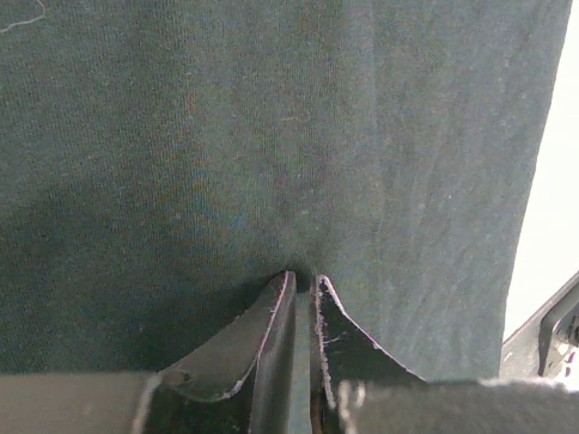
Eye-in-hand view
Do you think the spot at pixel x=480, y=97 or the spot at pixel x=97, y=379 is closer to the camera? Closer: the spot at pixel x=97, y=379
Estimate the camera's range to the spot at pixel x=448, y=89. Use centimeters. Depth: 15.7 cm.
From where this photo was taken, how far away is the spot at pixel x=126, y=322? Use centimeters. Roughly 11.9 cm from the viewpoint.
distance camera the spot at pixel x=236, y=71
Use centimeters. That's 11.0 cm.
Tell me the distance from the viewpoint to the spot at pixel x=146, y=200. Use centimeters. Roughly 10.8 cm.
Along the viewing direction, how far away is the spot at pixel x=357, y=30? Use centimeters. 12.2 cm or so.
